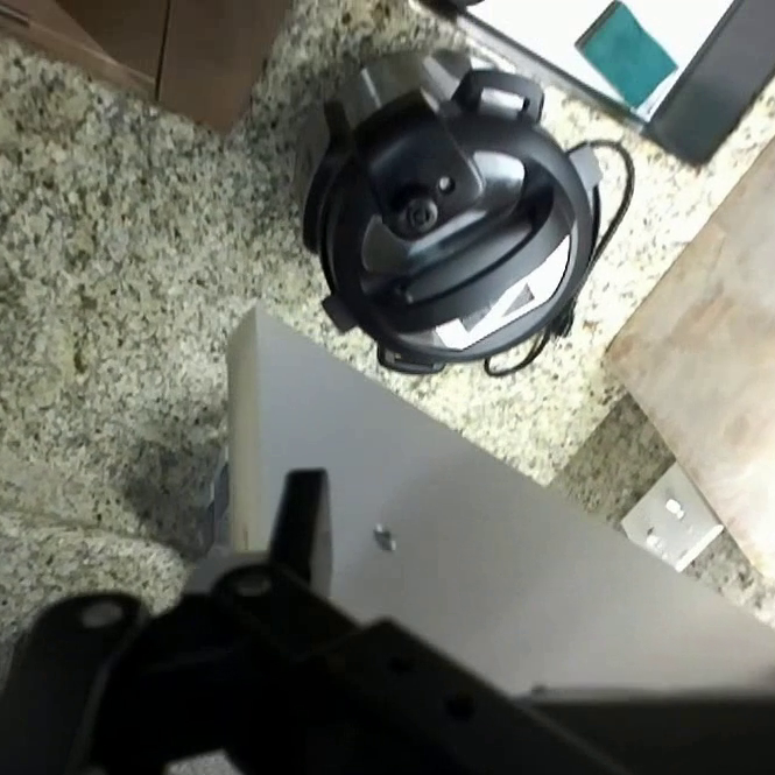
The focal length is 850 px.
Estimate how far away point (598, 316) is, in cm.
108.1
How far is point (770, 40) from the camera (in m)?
0.946
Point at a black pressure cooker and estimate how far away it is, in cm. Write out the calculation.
Pixel: (458, 223)
Edge pixels: (377, 354), (518, 73)
Span in pixels = √((518 − 377)² + (354 − 73)²) = 314 px
True span ≈ 25.5 cm
Depth = focal length × true span ÷ span in pixels = 850 × 25.5 ÷ 314 = 69.0 cm
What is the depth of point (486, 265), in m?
0.680
